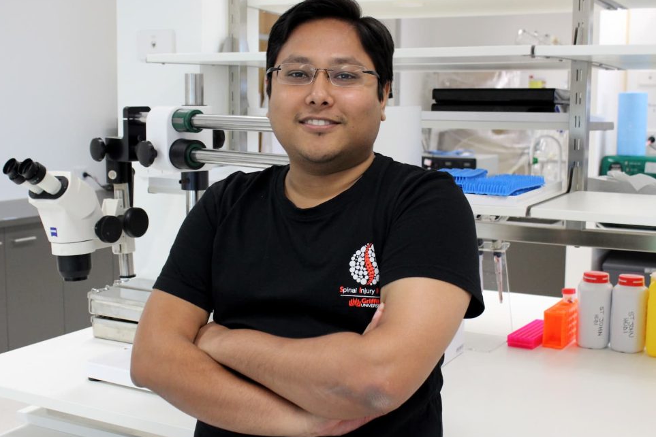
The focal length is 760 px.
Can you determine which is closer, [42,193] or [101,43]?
[42,193]

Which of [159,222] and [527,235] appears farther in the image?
[159,222]

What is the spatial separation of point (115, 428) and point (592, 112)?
3.97 meters

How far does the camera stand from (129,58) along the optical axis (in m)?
2.63

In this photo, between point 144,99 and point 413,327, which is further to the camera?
point 144,99

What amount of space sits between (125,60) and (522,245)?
283 cm

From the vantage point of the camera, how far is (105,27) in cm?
474

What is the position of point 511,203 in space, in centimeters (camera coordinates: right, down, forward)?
(44, -3, 180)

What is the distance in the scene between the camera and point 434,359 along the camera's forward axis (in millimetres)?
1184

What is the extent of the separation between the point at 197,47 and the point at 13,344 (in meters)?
1.94

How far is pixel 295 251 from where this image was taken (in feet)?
4.35

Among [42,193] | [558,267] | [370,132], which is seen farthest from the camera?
[558,267]

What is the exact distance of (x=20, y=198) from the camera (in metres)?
4.26

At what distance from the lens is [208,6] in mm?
2494

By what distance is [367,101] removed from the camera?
1346 mm

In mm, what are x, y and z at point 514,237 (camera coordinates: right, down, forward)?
(523, 54, 2128)

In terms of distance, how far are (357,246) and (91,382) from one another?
2.62ft

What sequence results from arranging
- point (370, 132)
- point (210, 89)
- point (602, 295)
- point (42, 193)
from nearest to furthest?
point (370, 132)
point (42, 193)
point (602, 295)
point (210, 89)

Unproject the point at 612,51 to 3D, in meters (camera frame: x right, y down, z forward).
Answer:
(0.63, -0.37, 1.69)

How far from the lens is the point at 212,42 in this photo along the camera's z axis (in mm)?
2537

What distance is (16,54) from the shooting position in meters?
4.17

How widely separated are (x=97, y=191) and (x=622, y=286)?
10.9 ft

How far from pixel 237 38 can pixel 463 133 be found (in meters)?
3.56
